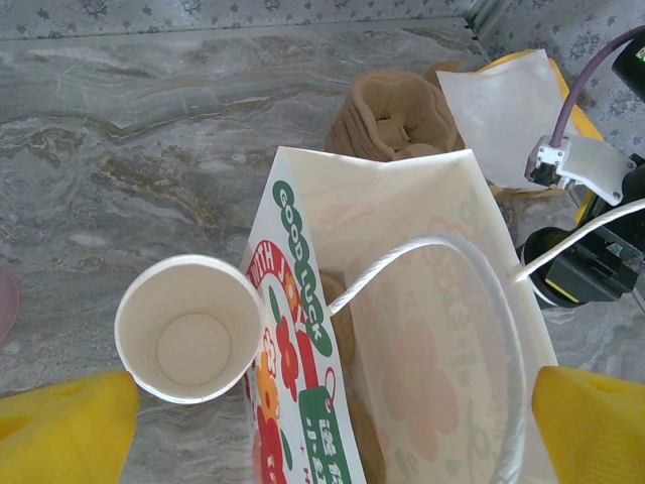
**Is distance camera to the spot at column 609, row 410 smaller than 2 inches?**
No.

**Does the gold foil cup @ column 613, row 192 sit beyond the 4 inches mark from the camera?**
Not in this picture.

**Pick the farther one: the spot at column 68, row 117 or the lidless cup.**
The spot at column 68, row 117.

